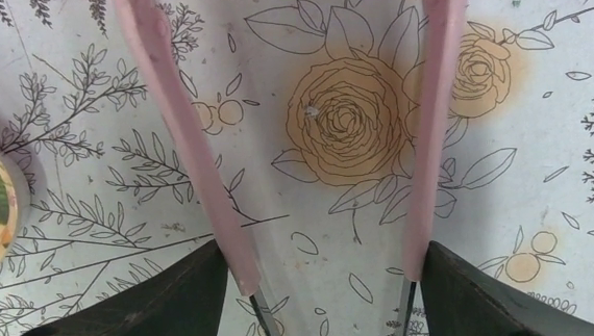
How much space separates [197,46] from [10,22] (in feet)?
0.198

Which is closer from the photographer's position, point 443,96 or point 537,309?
point 537,309

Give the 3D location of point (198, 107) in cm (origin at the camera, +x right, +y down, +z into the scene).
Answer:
(-3.2, -1.9, 15.0)

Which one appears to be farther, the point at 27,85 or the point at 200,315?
the point at 27,85

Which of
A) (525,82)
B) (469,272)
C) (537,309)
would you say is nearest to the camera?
(537,309)

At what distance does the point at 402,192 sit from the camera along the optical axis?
14.7cm

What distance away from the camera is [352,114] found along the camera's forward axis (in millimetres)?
146

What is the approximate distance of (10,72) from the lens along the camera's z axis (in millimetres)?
154

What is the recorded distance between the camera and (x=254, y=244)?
153 millimetres

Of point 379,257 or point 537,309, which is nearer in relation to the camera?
point 537,309

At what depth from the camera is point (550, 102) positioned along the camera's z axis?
0.141 metres

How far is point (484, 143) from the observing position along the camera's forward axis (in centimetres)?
14.4

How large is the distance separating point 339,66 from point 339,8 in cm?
1.7

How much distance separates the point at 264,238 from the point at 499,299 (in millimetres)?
83

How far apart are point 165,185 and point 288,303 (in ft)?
0.189

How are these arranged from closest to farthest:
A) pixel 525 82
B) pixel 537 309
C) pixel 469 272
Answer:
pixel 537 309 → pixel 469 272 → pixel 525 82

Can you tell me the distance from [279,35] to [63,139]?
7.9 cm

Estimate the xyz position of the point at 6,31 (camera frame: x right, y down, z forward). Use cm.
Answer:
(-9.3, -4.3, 15.2)

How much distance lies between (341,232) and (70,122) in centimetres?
9.7

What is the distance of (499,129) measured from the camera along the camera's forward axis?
0.469 feet

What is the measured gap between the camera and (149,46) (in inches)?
5.86

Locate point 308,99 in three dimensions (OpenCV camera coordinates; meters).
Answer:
(0.004, -0.022, 0.147)

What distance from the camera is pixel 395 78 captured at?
0.144 meters
